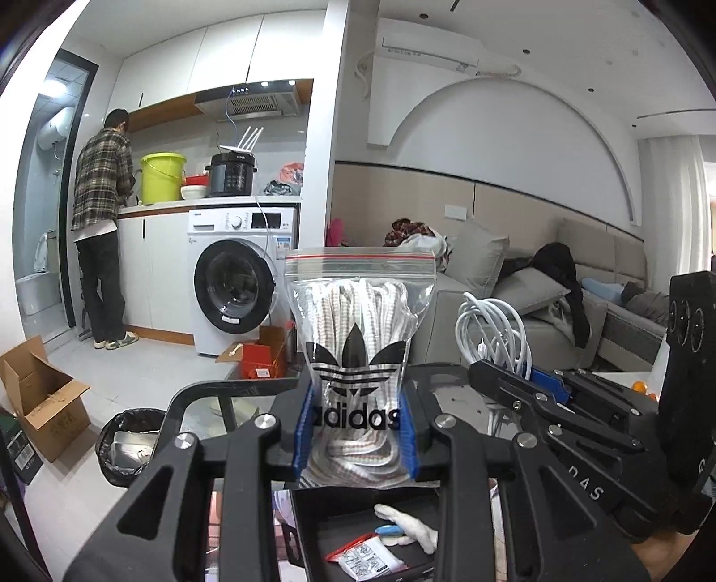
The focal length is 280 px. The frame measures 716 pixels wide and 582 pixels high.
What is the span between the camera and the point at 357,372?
0.102 meters

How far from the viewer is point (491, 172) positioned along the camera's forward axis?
1.761 metres

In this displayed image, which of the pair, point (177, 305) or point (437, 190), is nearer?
point (177, 305)

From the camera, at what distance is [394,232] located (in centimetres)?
171.0

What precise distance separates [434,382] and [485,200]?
171.1 cm

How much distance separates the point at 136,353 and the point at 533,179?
123.35 inches

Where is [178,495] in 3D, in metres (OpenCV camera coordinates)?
(-0.042, 0.046, 0.042)

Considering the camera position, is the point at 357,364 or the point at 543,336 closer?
the point at 357,364

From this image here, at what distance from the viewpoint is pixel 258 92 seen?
1.251 metres

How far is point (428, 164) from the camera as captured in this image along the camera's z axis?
1.745m

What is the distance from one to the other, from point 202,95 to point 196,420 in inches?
73.02

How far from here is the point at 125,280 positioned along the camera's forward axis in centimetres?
134.0

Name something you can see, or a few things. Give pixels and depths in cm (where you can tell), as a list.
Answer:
- plaid shirt [99,179]
- black pressure cooker [233,175]: 126.6 cm
- coiled white cable [492,331]
- black tray [331,528]: 22.9 cm
- grey sofa [537,331]: 125.8 cm
- small packet [367,560]

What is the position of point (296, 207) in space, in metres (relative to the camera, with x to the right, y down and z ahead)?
(-0.296, -0.448, 1.306)

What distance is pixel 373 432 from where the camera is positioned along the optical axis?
9.4 cm

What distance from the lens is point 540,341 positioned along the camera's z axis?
50.28 inches

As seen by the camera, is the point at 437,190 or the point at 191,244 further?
the point at 437,190

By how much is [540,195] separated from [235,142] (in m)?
2.432
